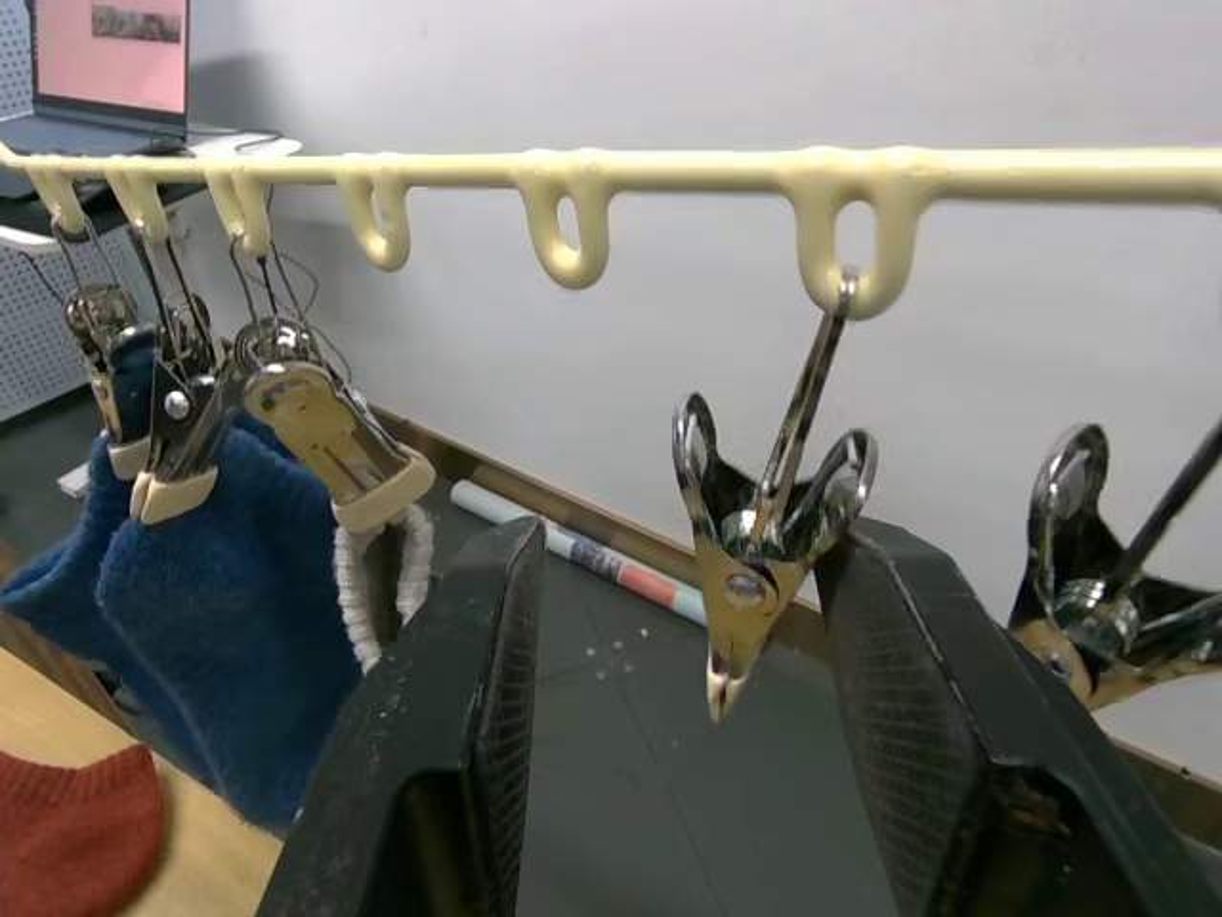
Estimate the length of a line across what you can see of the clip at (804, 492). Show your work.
Physical size ≈ 2.3 cm
Endpoints: (687, 508), (871, 483)
Size in the image = √((871 − 687)² + (508 − 483)²) = 186 px
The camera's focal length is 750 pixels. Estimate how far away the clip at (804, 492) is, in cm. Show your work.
Distance from the camera = focal length × physical size / size in the image = 750 × 2.3 / 186 = 9.3 cm
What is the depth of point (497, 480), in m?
1.23
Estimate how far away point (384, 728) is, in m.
0.06
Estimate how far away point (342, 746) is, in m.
0.06
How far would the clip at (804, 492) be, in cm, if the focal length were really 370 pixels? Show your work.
Distance from the camera = focal length × physical size / size in the image = 370 × 2.3 / 186 = 4.6 cm
